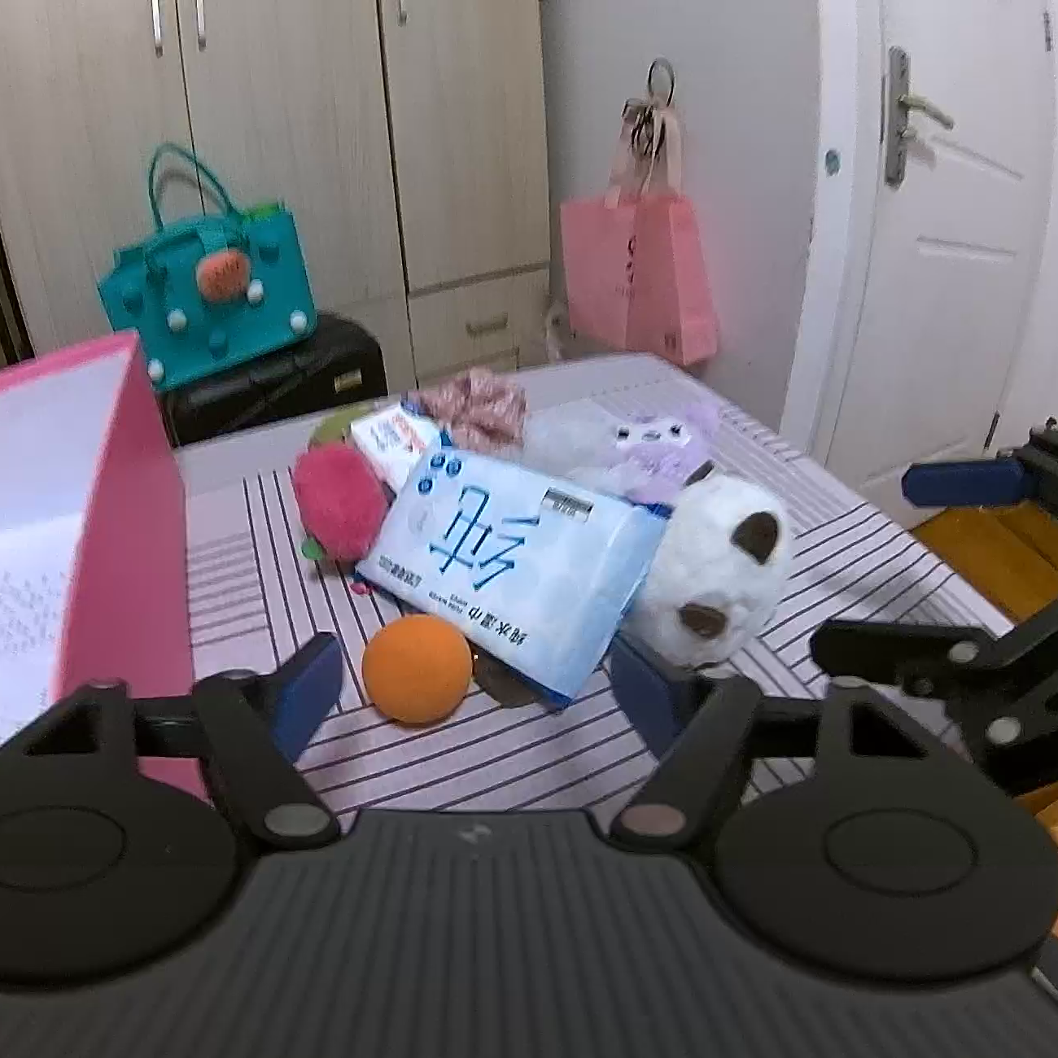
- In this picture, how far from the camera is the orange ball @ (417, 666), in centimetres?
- Roughly 20.7 cm.
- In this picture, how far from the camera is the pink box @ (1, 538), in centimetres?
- Roughly 31.0 cm.
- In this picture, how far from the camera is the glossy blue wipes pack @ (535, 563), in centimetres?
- Roughly 23.1 cm.
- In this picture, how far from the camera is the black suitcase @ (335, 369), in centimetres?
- Roughly 87.1 cm.
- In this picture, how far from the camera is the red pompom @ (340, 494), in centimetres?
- Roughly 26.8 cm.
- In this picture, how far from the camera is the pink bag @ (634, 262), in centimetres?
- Roughly 89.3 cm.
